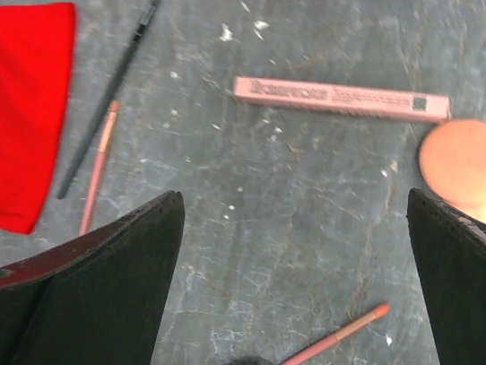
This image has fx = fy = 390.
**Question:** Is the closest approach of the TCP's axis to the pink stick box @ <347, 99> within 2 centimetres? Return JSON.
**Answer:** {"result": false}

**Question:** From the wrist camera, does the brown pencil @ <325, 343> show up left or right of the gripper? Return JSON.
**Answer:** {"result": "right"}

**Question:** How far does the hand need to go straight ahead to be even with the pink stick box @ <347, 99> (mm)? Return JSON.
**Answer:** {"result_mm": 90}

